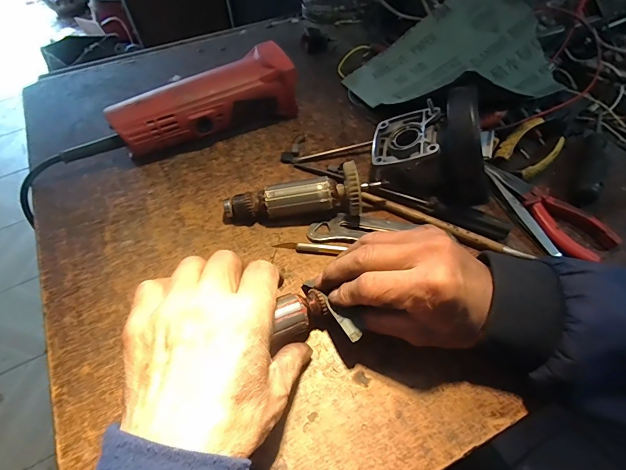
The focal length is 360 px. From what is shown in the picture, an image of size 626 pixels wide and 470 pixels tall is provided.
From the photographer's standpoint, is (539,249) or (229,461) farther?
(539,249)

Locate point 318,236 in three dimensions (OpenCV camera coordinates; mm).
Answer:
(5, 1, 343)

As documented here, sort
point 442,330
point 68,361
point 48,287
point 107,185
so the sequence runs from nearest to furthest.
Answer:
point 442,330, point 68,361, point 48,287, point 107,185

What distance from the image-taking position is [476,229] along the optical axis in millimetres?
345

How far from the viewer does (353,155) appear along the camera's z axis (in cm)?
41.7

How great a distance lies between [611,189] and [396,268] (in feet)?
1.012

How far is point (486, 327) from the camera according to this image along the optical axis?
24.2cm

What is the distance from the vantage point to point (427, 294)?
8.70 inches

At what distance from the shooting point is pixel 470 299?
22.9cm

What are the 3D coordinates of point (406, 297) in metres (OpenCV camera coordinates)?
(0.059, 0.040, 0.228)

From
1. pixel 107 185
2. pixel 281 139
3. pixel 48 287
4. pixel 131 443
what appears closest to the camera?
pixel 131 443

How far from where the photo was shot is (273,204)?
33.8cm

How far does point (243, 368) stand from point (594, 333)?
214 mm

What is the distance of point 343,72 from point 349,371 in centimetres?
40.1

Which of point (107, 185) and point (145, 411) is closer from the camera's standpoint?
point (145, 411)

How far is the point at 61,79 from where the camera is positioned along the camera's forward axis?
1.651 ft

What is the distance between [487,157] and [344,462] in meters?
0.327

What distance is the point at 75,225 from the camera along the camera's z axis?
1.155 feet

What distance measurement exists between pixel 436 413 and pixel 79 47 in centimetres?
227.4

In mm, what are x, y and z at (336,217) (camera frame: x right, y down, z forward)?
(23, -17, 356)

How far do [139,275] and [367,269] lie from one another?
203 mm

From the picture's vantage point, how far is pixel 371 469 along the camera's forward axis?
23.8cm

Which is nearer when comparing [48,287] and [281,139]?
[48,287]
